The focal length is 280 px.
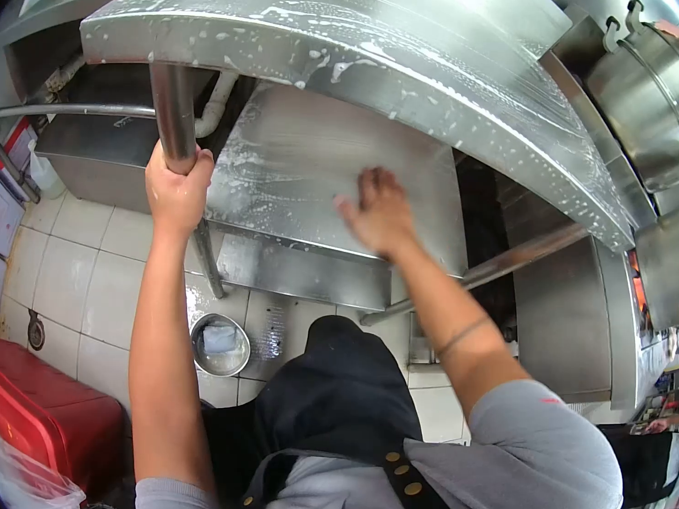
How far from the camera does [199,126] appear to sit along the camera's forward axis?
0.678 meters

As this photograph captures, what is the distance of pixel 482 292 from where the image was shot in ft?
3.047

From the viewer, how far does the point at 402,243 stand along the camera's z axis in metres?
0.437

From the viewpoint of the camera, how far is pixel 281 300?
3.076 ft

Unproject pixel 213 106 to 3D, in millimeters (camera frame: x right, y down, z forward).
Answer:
(-372, -423, 677)

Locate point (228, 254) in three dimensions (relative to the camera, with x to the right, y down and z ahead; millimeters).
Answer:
(-301, 0, 723)

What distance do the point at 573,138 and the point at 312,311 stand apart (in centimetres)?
83.8

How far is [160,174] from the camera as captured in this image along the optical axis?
0.254 m

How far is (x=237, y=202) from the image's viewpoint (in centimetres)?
42.2

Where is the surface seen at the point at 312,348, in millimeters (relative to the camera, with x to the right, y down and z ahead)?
(-66, 216, 628)

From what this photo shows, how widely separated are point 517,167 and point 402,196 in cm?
32.5

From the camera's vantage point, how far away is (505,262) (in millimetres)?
427

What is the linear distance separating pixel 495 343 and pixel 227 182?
47.2cm

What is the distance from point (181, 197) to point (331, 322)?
1.709ft

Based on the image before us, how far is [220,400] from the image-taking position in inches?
30.11

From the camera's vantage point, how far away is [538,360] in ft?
1.366
